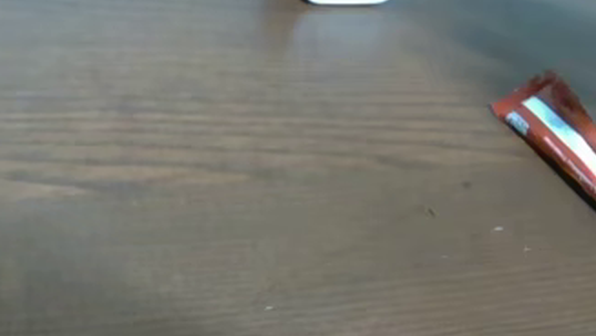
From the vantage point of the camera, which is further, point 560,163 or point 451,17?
point 451,17

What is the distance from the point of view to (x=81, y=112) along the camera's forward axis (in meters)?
0.346

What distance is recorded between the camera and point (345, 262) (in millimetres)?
299

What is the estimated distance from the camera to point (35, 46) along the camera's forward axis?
0.386 metres

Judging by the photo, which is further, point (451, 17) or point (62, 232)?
point (451, 17)

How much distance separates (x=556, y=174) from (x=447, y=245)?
4.47 inches

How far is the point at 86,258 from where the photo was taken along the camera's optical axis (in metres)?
0.270

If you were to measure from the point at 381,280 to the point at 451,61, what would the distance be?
23.5 cm

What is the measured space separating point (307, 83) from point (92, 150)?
15.8 centimetres

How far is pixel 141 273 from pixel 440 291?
0.479 ft

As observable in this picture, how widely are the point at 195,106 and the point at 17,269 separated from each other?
0.153 metres

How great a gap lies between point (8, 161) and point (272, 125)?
0.155 m

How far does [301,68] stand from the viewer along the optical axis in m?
0.423

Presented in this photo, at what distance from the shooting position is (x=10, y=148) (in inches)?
12.31

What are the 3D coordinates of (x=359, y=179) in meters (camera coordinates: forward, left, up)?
(0.348, -0.035, -0.007)

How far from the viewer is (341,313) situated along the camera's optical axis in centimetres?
27.6

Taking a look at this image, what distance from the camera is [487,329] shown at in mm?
286

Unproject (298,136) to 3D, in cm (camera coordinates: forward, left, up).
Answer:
(36.8, 0.1, 1.9)

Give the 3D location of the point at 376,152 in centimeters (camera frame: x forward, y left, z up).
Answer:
(37.0, -4.7, 0.9)

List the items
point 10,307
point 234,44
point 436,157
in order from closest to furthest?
point 10,307 < point 436,157 < point 234,44

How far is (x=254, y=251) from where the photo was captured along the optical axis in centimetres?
29.3

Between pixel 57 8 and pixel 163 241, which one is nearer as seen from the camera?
pixel 163 241

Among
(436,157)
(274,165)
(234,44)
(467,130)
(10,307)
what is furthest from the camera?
(234,44)
